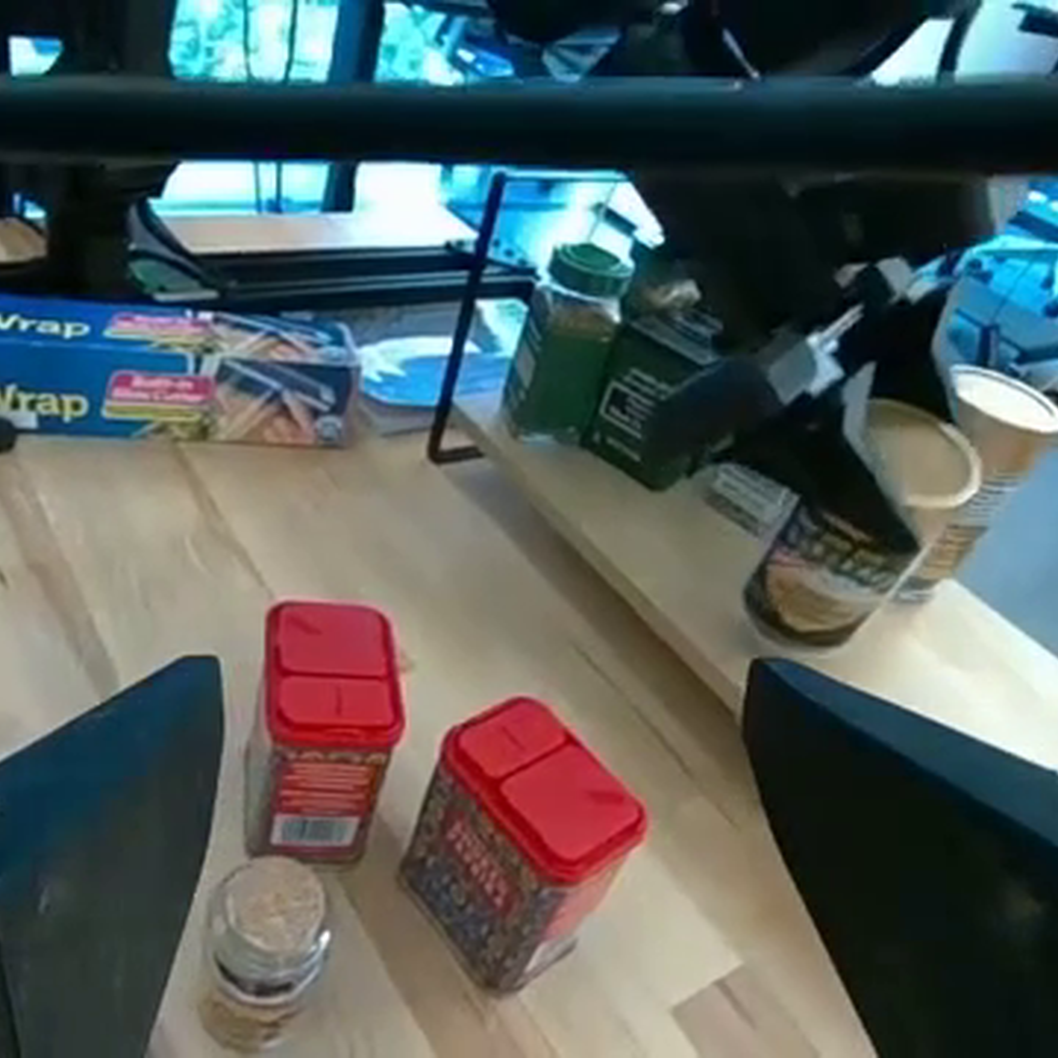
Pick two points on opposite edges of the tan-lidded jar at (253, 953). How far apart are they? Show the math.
Physical size ≈ 3.6 cm
Edges: (208, 950), (325, 958)
Apparent size = √((325 - 208)² + (958 - 950)²) = 117 px
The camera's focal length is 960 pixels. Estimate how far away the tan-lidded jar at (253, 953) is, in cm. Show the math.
Depth = focal length · physical size / apparent size = 960 · 3.6 / 117 = 29.5 cm
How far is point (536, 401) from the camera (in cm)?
53.9
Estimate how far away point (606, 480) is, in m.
0.538
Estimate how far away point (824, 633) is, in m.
0.429
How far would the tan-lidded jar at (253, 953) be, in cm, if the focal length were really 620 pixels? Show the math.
Depth = focal length · physical size / apparent size = 620 · 3.6 / 117 = 19.1 cm
